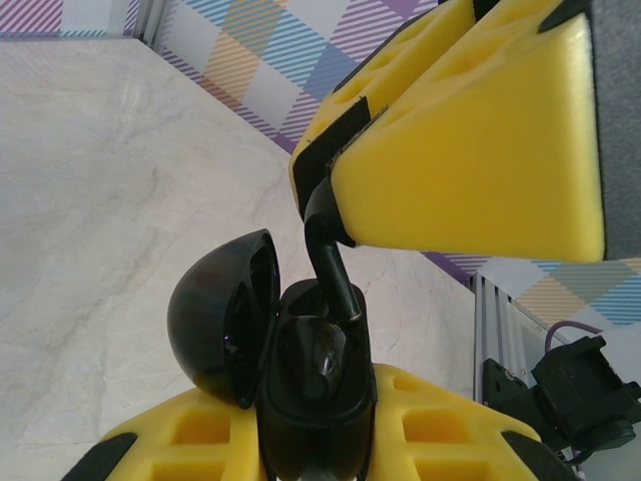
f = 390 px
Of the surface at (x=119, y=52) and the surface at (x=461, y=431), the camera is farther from the surface at (x=119, y=52).
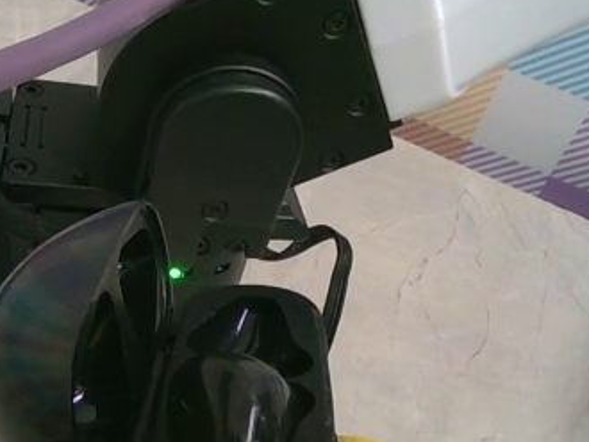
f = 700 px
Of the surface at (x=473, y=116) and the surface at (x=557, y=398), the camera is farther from the surface at (x=473, y=116).
